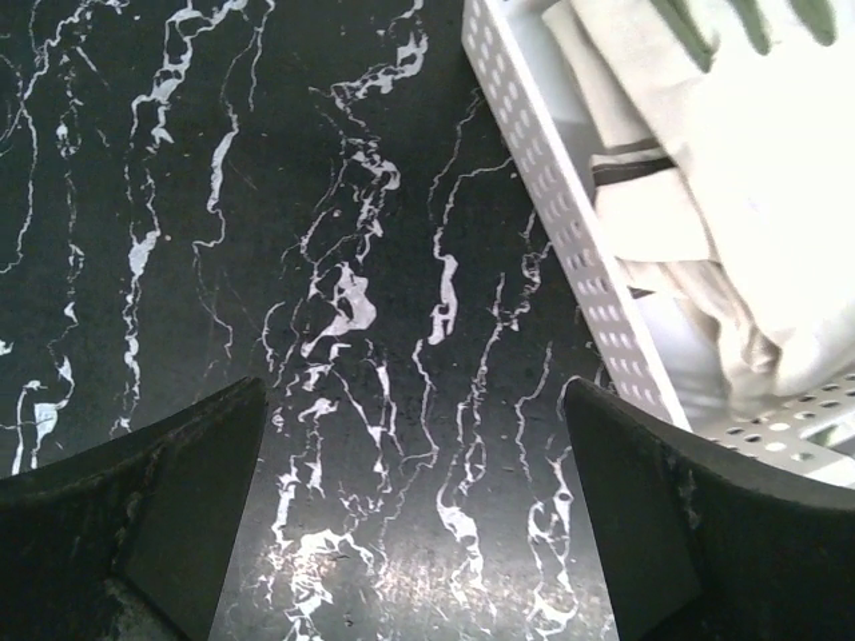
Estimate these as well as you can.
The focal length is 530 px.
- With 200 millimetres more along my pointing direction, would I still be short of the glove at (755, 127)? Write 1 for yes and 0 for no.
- 0
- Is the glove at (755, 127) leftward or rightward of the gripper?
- right
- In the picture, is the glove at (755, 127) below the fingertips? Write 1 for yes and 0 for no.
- 0
